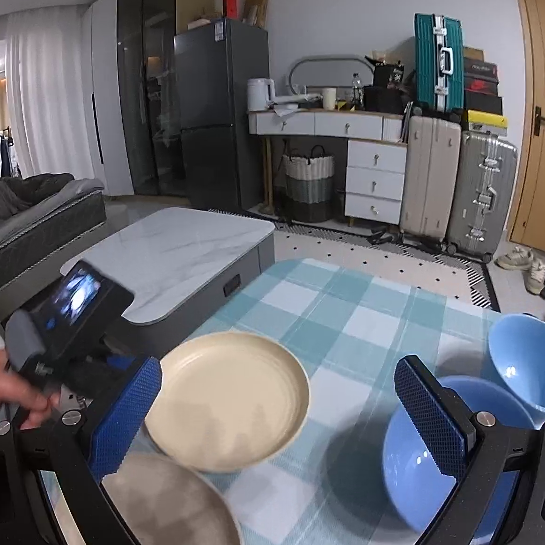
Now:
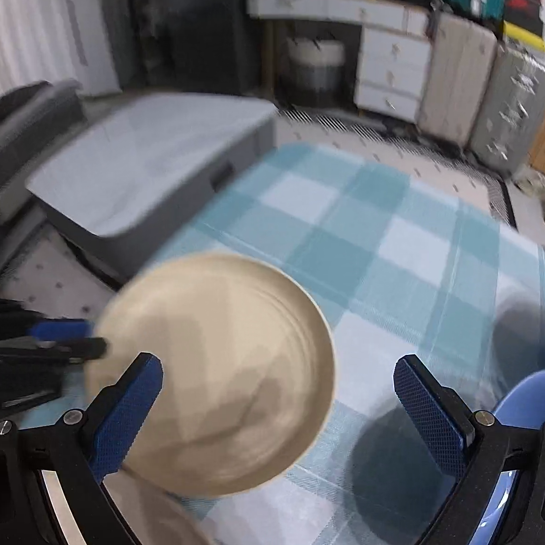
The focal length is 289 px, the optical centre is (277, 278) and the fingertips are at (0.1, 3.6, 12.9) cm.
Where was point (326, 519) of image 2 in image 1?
[309, 497]
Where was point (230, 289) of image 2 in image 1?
[238, 355]
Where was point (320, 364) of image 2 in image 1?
[302, 395]
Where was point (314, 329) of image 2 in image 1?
[297, 375]
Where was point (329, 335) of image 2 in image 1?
[306, 377]
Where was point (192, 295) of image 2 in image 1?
[211, 360]
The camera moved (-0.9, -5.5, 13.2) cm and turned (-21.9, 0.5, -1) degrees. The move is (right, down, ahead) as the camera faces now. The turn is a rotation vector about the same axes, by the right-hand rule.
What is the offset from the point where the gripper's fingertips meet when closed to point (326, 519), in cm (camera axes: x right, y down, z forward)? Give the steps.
In image 1: (309, 497)
Lens distortion: too large to triangulate
Depth by eye: about 14.9 cm
Right of the camera: about 3.5 cm
Down from the camera: about 17.2 cm
From the fingertips = (right, down, depth) - fingertips = (3.5, 17.2, 14.9) - (0.1, 3.6, 12.9) = (3.4, 13.6, 2.0) cm
Would closing now pinch that exact spot? no
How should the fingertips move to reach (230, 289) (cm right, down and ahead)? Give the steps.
In image 1: (238, 355)
Lens distortion: small
Corrected for the turn = (238, 355) rotated by (21.9, -0.5, 1) degrees = (236, 242)
Disparity in y = 242 - 289 = -47 px
Pixels from centre = 242 - 278 = -36 px
Depth = (focal length * move down - pixels from centre * move ahead) / disparity = (289 * (-5.5) - (-36) * 13.2) / (-47) = (-1589.5 - (-475.2)) / (-47) = -1114.3 / (-47) = 23.7 cm
Right of the camera = (x - centre x) * depth / focal length = (230 - 277) * 23.7 / 289 = -3.9 cm
Down from the camera = (y - centre y) * depth / focal length = (289 - 278) * 23.7 / 289 = 0.9 cm
From the fingertips = (right, down, depth) - fingertips = (-3.9, 0.9, 23.7) - (0.1, 3.6, 12.9) = (-4.0, -2.7, 10.8) cm
Would closing now pinch that exact spot? no
